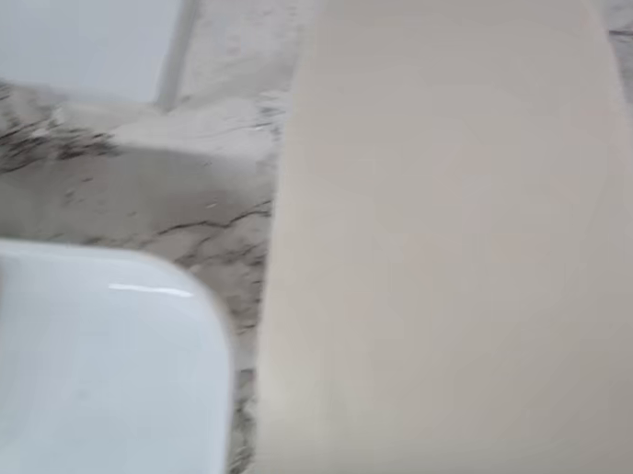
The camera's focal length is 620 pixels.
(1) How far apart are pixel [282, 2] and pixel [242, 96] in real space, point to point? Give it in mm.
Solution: 56 mm
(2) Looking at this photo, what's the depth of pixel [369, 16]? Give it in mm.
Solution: 79 mm
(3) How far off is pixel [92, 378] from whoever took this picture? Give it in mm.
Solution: 346 mm
